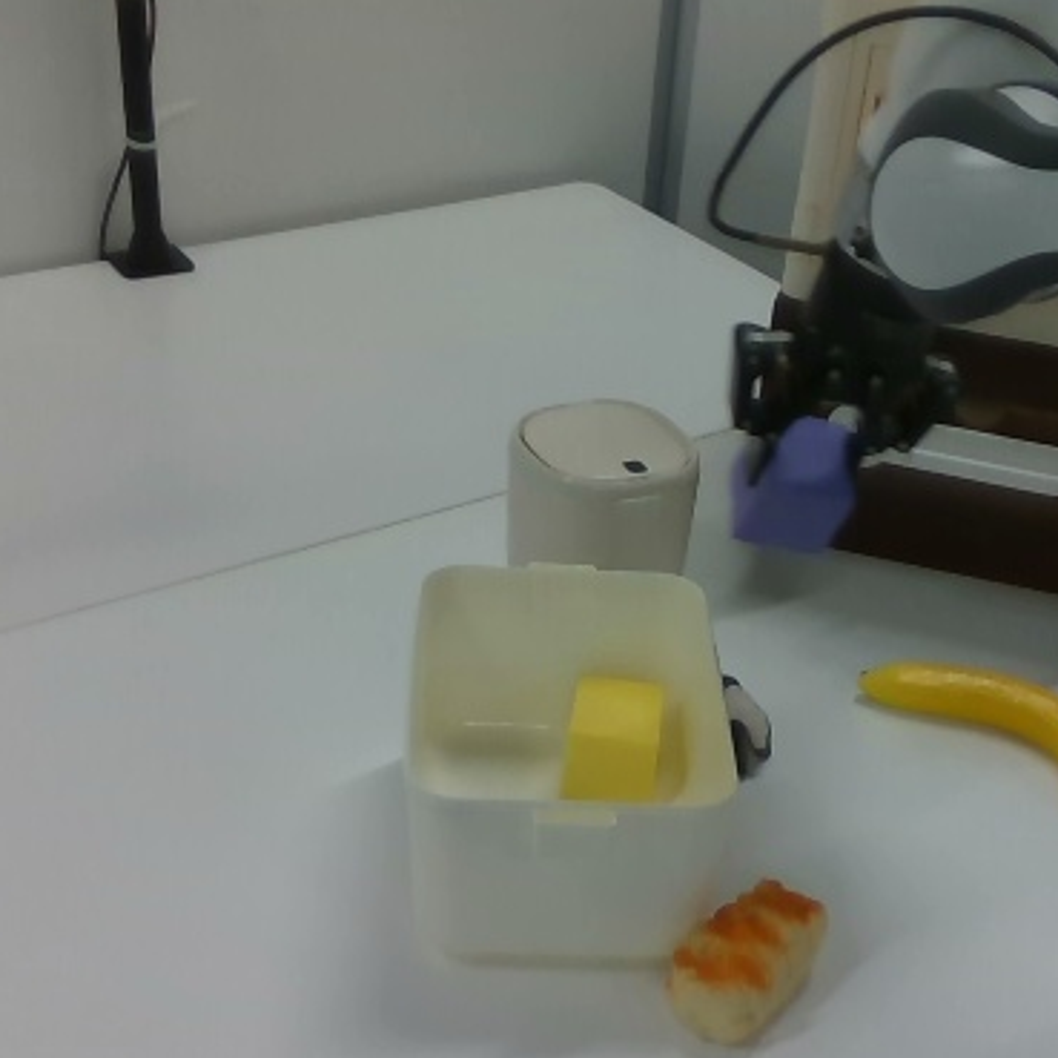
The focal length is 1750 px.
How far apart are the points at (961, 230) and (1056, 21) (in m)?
0.136
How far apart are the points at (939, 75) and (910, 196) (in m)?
0.114
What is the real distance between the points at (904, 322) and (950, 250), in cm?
18.3
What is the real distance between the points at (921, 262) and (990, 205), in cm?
4.3
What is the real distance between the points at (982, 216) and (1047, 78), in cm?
12.7
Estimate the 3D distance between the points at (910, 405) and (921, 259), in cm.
27.8
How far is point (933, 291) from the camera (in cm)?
77.9
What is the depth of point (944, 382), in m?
1.009
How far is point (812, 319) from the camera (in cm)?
96.6
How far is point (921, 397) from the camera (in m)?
1.027
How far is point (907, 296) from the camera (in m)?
0.928
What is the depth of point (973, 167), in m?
0.742
